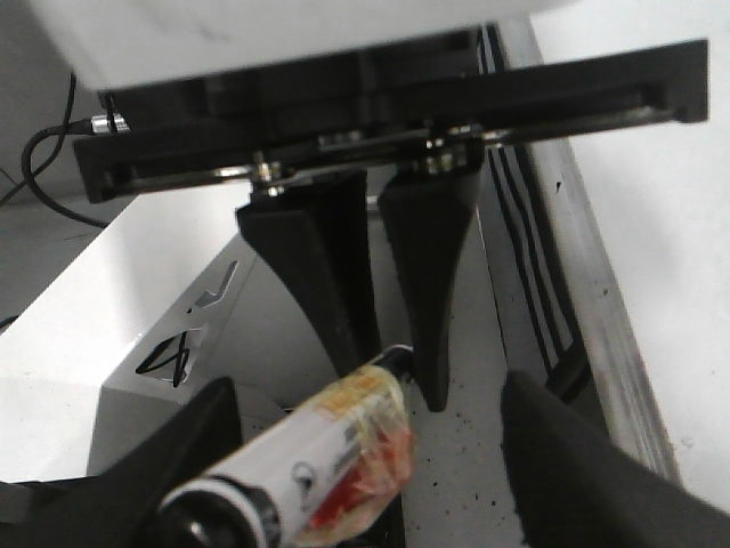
**Camera distance of the point at (x=453, y=412)? I need it in cm. Digits only.**
106.3

**I'd like to know which is nearer the camera: the point at (x=335, y=146) or the point at (x=110, y=65).**
point at (x=110, y=65)

**Give an estimate of the distance between the point at (x=30, y=411) and the point at (x=291, y=507). I need it in cm. Digits only.**
44.1

**Find the distance between the point at (x=453, y=412) and the point at (x=335, y=146). I need it in cm. Digits only.**
99.8

**What distance is the point at (x=640, y=258) from the camera at? I need it in cm. Digits only.**
23.3

**Estimate depth: the point at (x=30, y=411). I need it in cm. Digits only.**
43.5

**Compared with the point at (x=155, y=129), is the point at (x=291, y=507) farther from the camera?**
nope

